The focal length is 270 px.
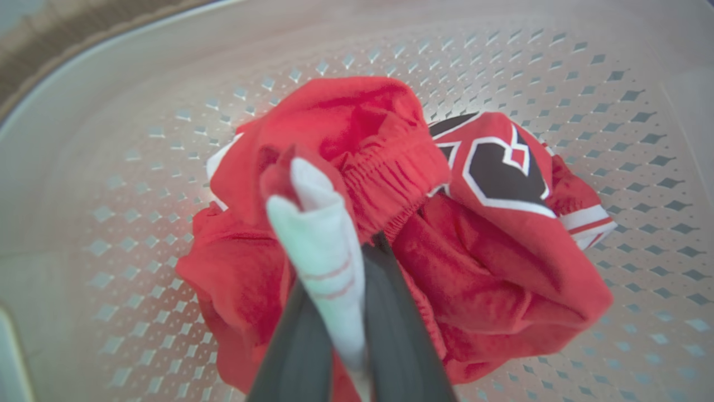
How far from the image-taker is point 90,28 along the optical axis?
0.066m

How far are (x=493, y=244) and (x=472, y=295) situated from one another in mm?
22

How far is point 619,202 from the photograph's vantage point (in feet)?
0.517

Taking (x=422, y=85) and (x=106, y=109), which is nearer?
(x=106, y=109)

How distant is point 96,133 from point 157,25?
4.4 cm

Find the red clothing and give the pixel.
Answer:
(334, 129)

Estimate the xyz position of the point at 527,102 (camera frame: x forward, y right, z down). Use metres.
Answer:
(0.175, 0.112, -0.060)

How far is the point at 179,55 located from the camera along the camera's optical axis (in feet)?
0.278

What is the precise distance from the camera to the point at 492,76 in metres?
0.157

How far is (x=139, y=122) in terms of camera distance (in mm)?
97

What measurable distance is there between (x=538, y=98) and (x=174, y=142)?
20.5cm

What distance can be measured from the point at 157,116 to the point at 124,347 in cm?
9.7

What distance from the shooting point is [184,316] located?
0.487 ft

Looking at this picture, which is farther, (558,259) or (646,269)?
(646,269)

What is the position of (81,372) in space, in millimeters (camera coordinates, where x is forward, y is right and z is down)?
(89, -98, 64)

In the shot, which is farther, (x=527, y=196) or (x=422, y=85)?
(x=422, y=85)

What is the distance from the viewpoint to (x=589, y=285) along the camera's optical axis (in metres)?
0.084

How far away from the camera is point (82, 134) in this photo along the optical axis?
3.31 inches
